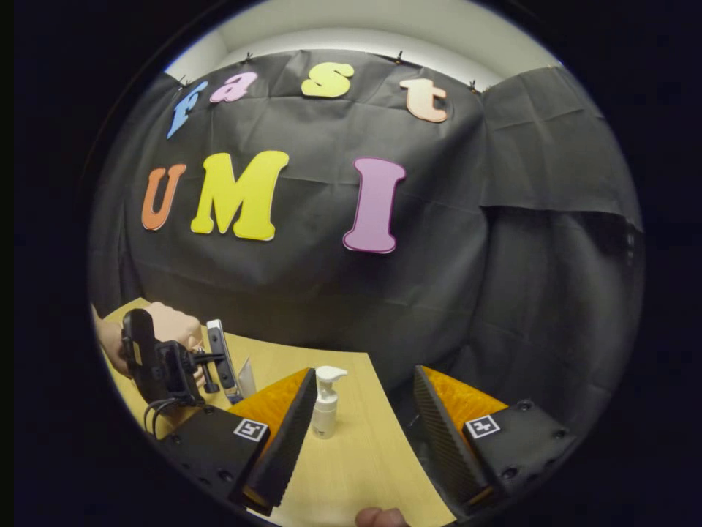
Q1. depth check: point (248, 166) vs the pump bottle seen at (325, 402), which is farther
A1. point (248, 166)

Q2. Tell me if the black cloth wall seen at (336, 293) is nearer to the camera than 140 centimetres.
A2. yes

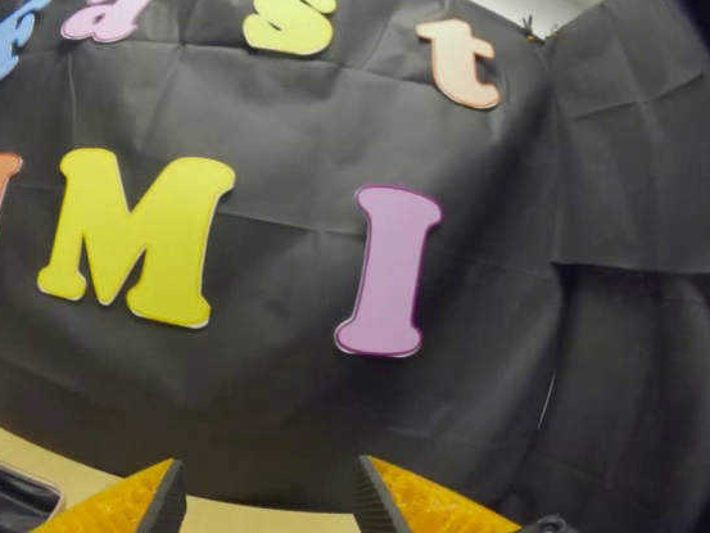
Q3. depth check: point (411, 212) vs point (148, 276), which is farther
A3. point (411, 212)

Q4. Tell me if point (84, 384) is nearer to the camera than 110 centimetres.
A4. yes

